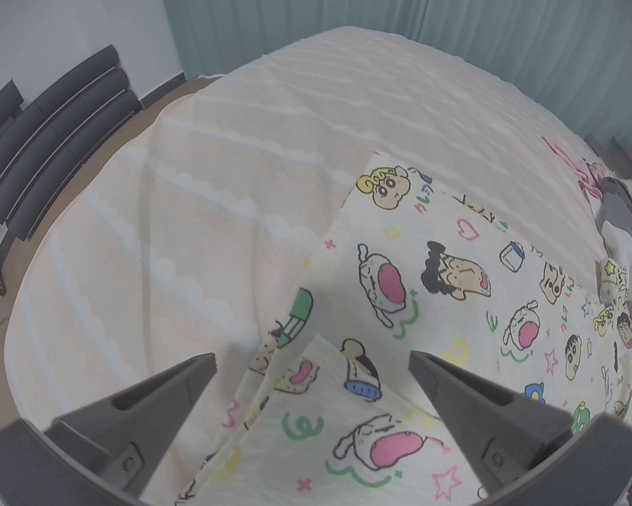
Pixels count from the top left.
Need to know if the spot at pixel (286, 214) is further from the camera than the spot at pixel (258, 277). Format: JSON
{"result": true}
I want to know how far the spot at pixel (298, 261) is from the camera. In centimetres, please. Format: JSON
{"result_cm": 14.5}
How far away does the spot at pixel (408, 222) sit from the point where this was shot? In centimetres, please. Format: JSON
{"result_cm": 16.2}
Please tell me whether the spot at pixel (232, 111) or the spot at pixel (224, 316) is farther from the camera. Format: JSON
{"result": "spot at pixel (232, 111)"}
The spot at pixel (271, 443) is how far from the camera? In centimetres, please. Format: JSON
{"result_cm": 8.1}
